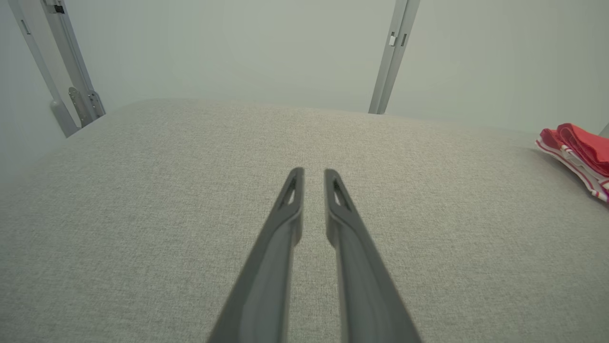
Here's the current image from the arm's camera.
[request] Relative to the camera, is the spot at pixel (x=309, y=79) nearer than the spot at pixel (x=545, y=306)?
A. No
B. Yes
[reply] A. No
[request] Tell me how far into the scene the spot at pixel (x=74, y=246) sits, measured from the camera.
A. 182.6 centimetres
B. 19.1 centimetres
C. 86.1 centimetres
D. 40.6 centimetres
[reply] B. 19.1 centimetres
[request] please estimate depth for the spot at pixel (x=227, y=247)
A. 14.5 centimetres
B. 20.7 centimetres
[reply] B. 20.7 centimetres
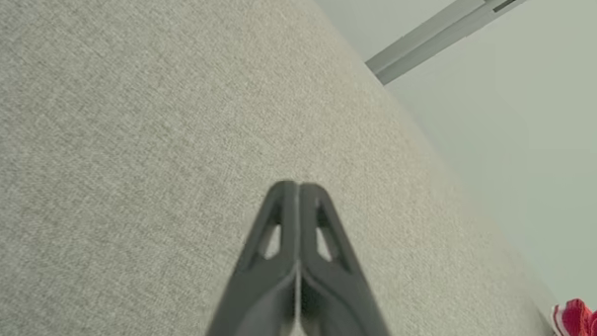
[request] Relative to the camera, is the spot at pixel (x=32, y=215) nearer than the spot at pixel (x=170, y=141)?
A. Yes
B. No
[reply] A. Yes
[request] Tell me how far into the scene the spot at pixel (x=377, y=215) sits, measured from the camera.
A. 9.4 centimetres
B. 32.6 centimetres
C. 17.5 centimetres
[reply] B. 32.6 centimetres
[request] please estimate depth for the spot at pixel (x=457, y=321)
A. 35.2 centimetres
B. 66.0 centimetres
[reply] A. 35.2 centimetres
